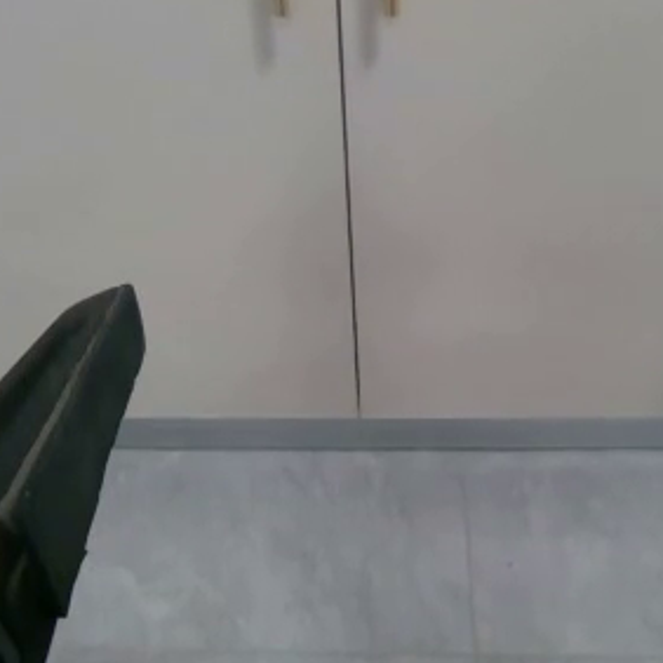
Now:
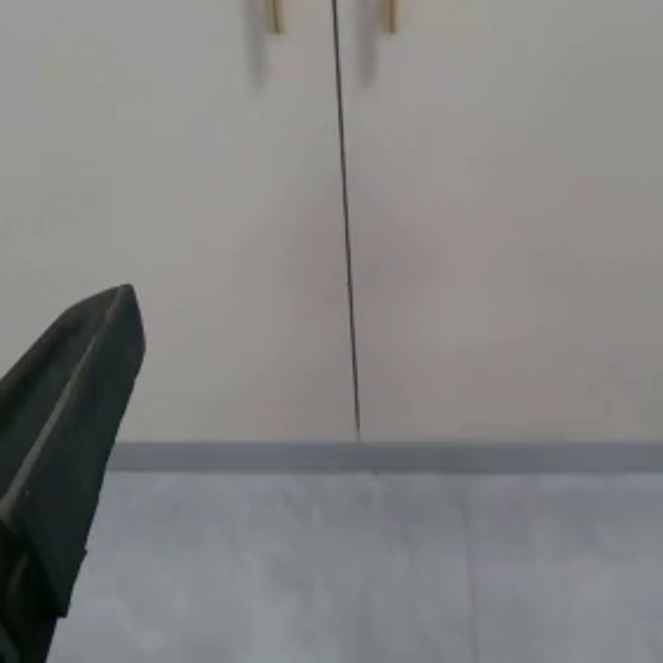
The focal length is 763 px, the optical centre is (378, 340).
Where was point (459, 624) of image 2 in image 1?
[457, 594]
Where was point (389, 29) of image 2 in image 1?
[390, 13]
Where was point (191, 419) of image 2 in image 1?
[197, 396]
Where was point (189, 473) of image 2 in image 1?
[194, 451]
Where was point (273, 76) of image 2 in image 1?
[279, 58]
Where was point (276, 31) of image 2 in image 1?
[282, 14]
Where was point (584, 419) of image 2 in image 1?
[578, 396]
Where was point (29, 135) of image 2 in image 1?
[44, 115]
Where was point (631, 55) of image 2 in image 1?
[621, 38]
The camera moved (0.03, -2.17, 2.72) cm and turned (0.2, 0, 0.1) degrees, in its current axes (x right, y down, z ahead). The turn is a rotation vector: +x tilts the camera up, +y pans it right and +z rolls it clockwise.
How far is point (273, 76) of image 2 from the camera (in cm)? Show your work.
Same point in image 1: (279, 58)
Lens distortion: small
With the camera's turn undone = (279, 58) rotated by (-0.2, 0, -0.1) degrees = (279, 61)
Shift in y = 61 - 76 = -15 px
Pixels from centre = 61 - 340 = -279 px
Depth = (focal length * move down - pixels from centre * move ahead) / shift = (763 * (-2.17) - (-279) * 2.72) / (-15) = (-1655.71 - (-758.88)) / (-15) = -896.83 / (-15) = 59.8 cm
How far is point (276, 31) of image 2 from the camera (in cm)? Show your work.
Same point in image 1: (282, 14)
Lens distortion: small
With the camera's turn undone = (282, 14) rotated by (-0.2, 0, -0.1) degrees = (282, 17)
Shift in y = 17 - 31 = -14 px
Pixels from centre = 17 - 340 = -323 px
Depth = (focal length * move down - pixels from centre * move ahead) / shift = (763 * (-2.17) - (-323) * 2.72) / (-14) = (-1655.71 - (-878.56)) / (-14) = -777.15 / (-14) = 55.5 cm
